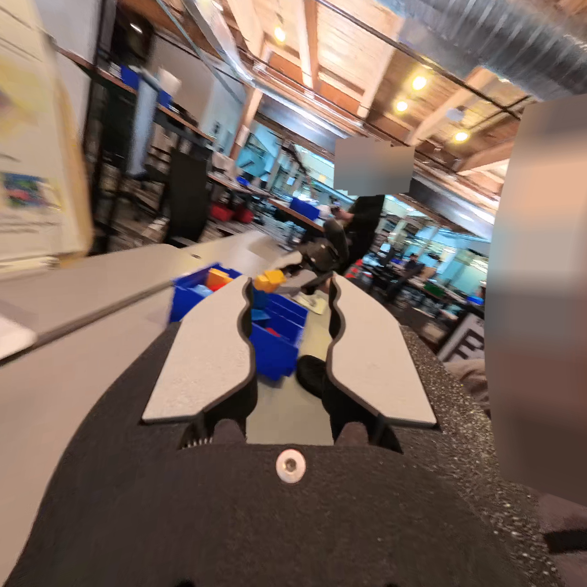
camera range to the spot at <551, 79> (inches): 71
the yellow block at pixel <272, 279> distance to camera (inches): 18
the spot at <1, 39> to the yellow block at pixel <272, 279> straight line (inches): 16
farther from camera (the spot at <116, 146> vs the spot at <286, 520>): spot at <116, 146>
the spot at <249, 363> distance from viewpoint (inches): 3
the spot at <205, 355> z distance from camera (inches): 3
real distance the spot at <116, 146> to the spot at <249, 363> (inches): 115
